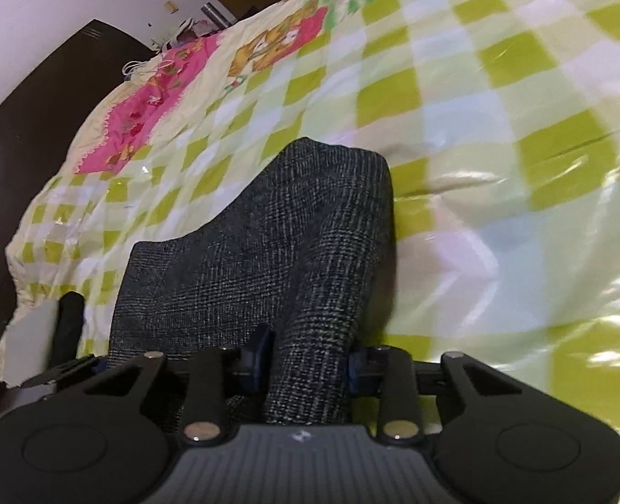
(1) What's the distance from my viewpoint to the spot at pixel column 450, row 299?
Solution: approximately 14.7 cm
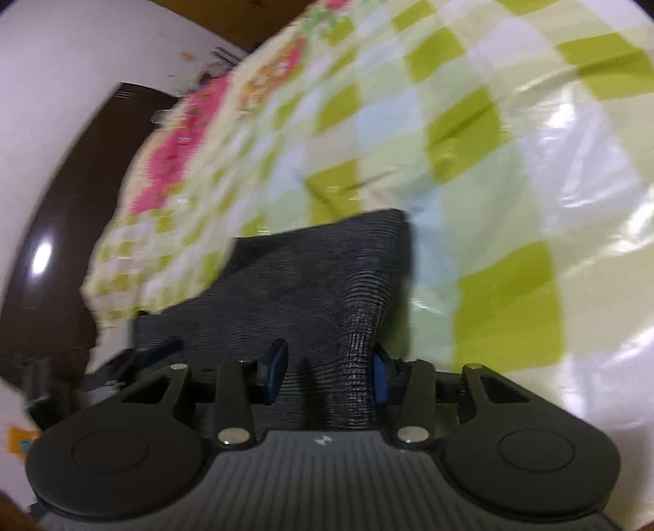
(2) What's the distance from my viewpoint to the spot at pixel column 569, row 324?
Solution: approximately 9.0 cm
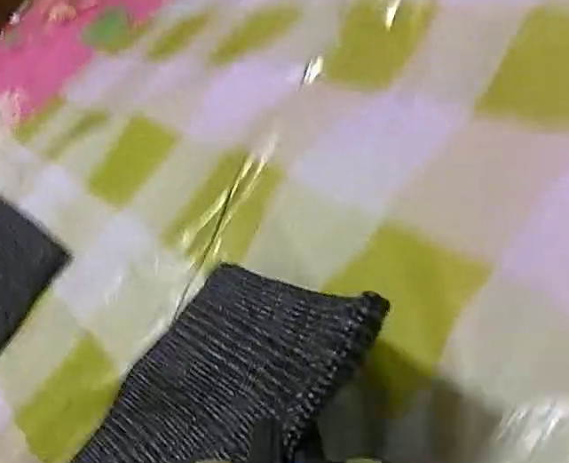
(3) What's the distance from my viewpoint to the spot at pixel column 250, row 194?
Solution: approximately 29.0 cm
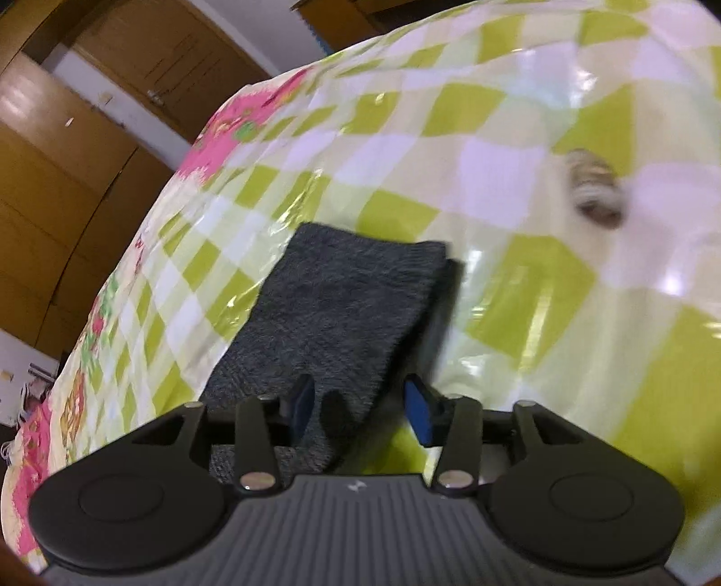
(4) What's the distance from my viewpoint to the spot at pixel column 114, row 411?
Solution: approximately 39.9 cm
